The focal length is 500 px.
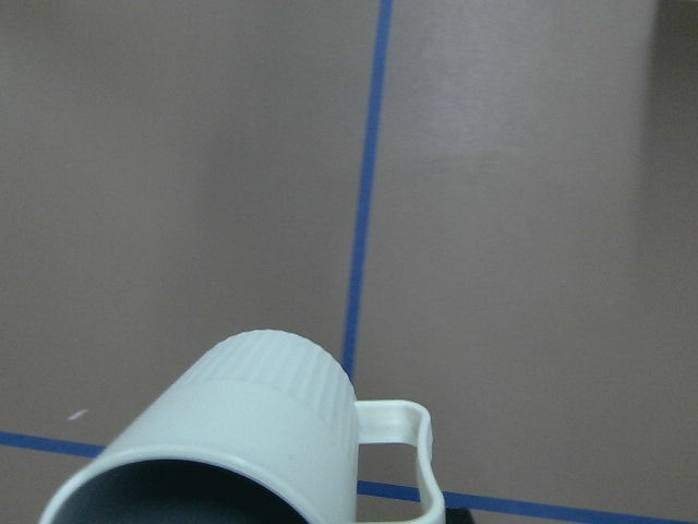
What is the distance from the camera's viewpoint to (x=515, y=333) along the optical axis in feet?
1.248

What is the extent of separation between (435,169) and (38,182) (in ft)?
1.050

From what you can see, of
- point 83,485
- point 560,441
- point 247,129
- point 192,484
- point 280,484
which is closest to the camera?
point 280,484

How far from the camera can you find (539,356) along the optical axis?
1.240ft

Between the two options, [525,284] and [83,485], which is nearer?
[83,485]

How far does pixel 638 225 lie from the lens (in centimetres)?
38.1

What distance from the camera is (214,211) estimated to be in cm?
40.0

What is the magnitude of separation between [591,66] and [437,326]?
9.30 inches

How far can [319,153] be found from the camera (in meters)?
0.400

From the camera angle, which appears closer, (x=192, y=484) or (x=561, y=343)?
(x=192, y=484)

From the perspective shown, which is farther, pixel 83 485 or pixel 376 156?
pixel 376 156

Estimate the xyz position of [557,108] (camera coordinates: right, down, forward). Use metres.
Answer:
(0.161, -0.118, 0.392)

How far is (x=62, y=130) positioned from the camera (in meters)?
0.411

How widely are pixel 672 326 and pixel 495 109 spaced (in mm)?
210

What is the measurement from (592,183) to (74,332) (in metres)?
0.419

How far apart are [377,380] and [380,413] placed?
0.203 meters

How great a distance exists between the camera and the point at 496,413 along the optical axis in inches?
14.81

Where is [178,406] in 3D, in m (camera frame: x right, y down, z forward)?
(-0.048, 0.040, 0.140)

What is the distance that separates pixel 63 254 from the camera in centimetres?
40.2

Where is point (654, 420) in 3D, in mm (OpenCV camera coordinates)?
(223, 118, 369)

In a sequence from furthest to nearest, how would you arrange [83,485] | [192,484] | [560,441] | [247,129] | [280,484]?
[247,129] > [560,441] > [192,484] > [83,485] > [280,484]

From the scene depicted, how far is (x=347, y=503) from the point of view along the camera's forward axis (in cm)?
13.2

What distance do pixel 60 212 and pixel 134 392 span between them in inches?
6.16
